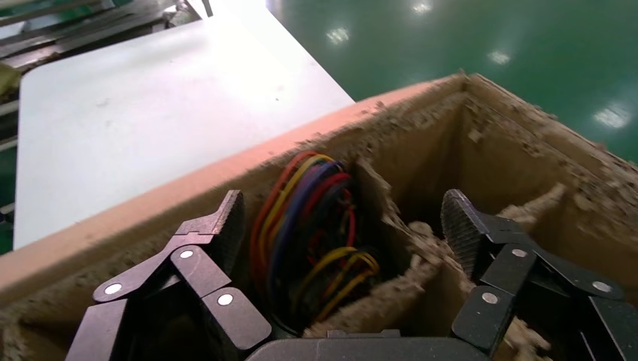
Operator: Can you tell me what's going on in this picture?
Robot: A robot gripper is reaching over a worn cardboard box with dividers, where a bundle of colourful wires sits in one compartment, next to a white table on a green floor.
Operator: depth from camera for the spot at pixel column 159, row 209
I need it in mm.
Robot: 175 millimetres
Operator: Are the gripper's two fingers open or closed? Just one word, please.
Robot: Open
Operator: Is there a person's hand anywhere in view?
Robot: No, there isn't.
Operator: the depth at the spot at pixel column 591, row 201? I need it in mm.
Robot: 180 millimetres
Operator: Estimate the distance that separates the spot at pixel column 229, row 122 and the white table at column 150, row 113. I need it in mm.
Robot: 162 millimetres
